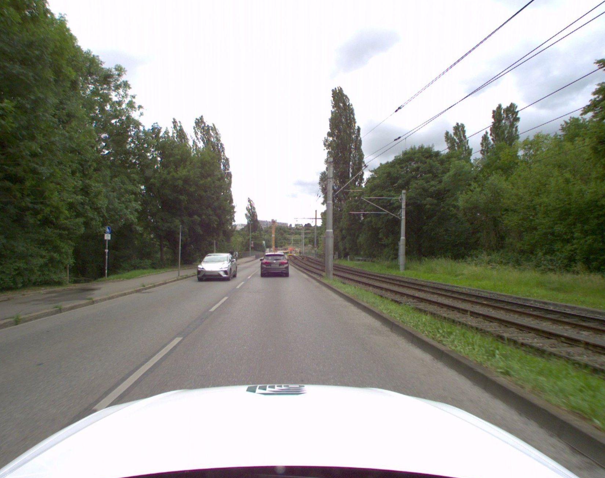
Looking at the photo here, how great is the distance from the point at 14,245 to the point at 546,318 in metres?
16.9

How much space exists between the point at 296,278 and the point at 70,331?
14.0 m

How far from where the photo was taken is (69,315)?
8.24m

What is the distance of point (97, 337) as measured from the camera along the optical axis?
610cm

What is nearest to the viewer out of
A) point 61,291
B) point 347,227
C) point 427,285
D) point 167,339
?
point 167,339

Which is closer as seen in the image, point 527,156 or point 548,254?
point 548,254

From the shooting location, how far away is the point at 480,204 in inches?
1202

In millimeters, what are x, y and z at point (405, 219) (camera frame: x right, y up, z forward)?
(8730, 1664, 32008)

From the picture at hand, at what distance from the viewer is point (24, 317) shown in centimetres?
742

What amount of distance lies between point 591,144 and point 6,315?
76.2 ft

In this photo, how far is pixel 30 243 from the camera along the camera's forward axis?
1185 cm

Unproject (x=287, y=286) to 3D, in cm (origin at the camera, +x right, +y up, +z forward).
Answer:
(-75, -205, 1547)

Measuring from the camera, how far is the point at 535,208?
25.0m

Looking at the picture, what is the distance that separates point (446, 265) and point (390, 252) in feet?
62.5

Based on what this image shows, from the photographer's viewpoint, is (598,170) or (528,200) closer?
(598,170)

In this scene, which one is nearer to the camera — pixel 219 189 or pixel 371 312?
pixel 371 312

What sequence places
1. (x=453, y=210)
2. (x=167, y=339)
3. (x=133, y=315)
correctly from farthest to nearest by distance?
(x=453, y=210) > (x=133, y=315) > (x=167, y=339)

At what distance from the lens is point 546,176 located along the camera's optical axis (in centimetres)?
2752

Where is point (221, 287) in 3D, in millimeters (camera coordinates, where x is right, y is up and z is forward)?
(-3618, -2081, 15269)

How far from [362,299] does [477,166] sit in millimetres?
32924

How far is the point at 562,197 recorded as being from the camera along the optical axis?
2271cm

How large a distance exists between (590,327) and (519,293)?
24.8ft

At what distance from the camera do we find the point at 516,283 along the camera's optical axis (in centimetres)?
1952
